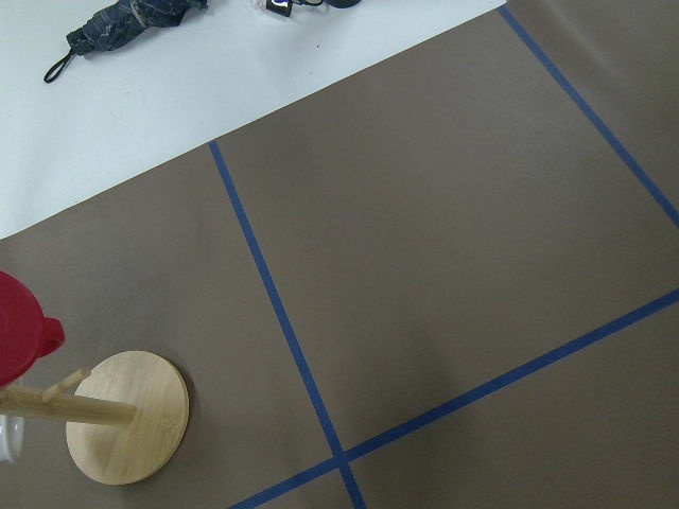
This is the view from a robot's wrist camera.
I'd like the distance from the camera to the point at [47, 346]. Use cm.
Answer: 28.7 cm
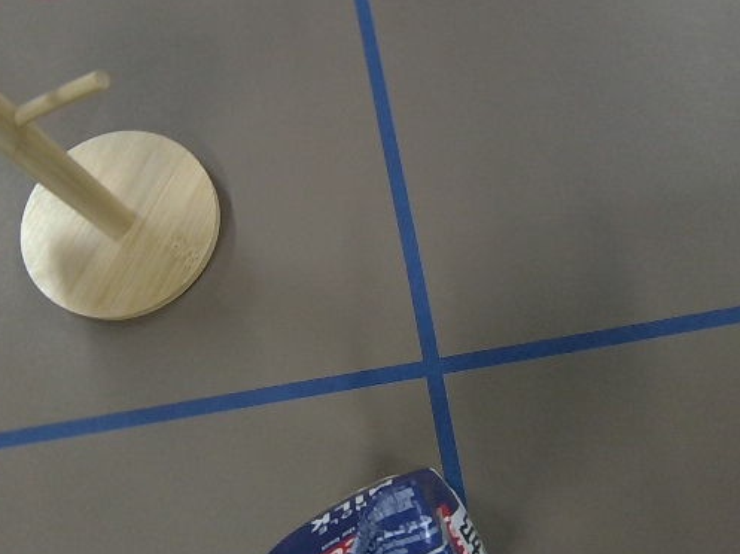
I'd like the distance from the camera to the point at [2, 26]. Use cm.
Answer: 51.4 cm
